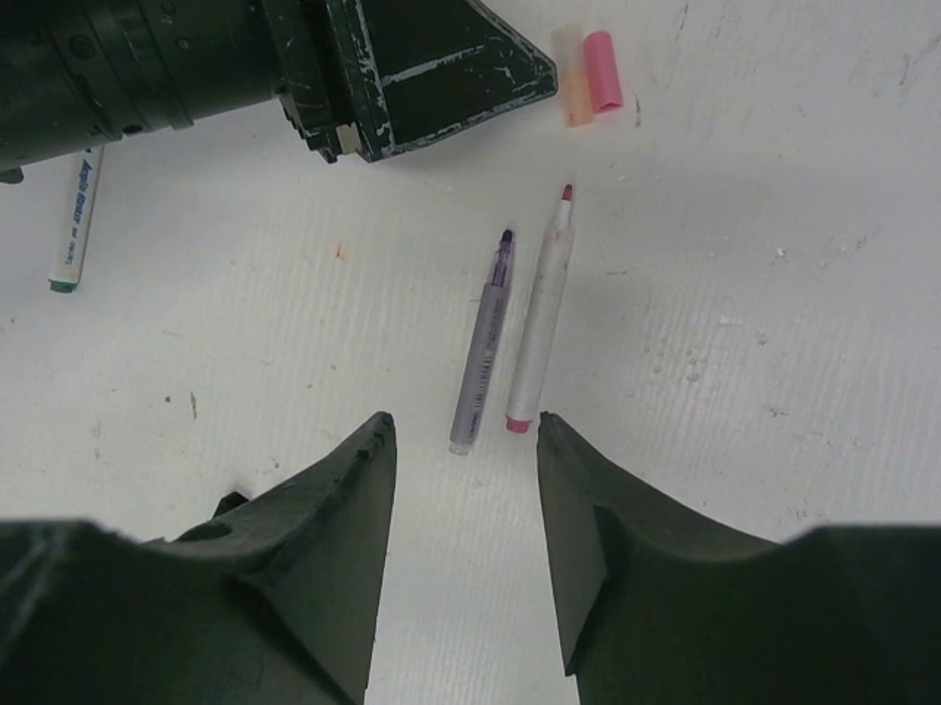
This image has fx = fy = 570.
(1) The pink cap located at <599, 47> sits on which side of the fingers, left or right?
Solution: right
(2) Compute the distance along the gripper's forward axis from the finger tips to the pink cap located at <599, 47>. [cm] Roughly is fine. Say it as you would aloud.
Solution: seventeen centimetres
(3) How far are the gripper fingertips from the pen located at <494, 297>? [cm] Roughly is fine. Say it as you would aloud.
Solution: twelve centimetres
